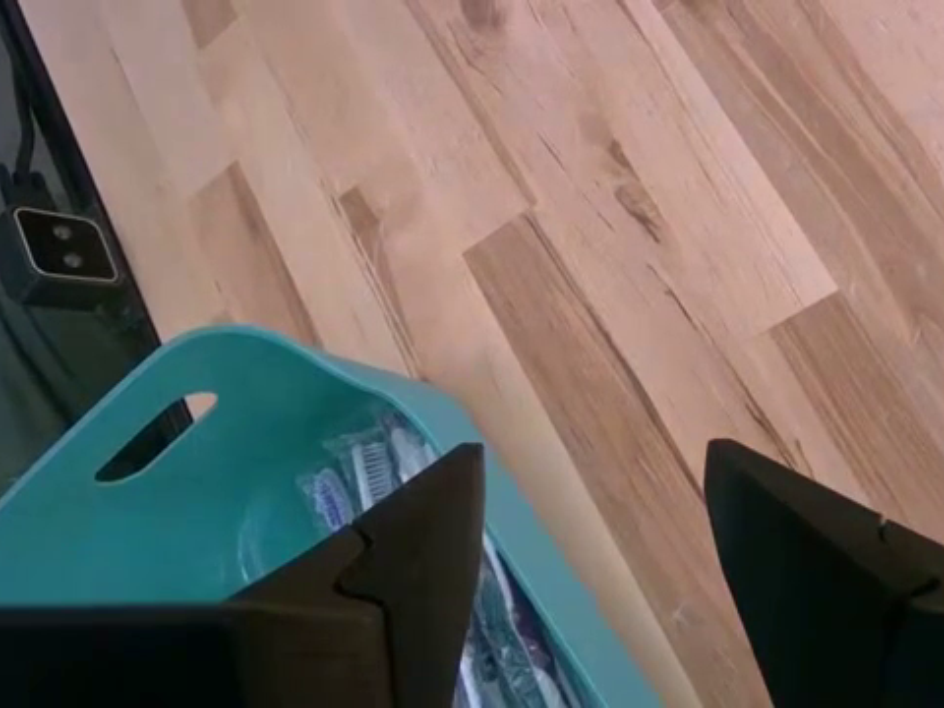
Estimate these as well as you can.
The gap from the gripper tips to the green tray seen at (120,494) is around twenty-four centimetres.
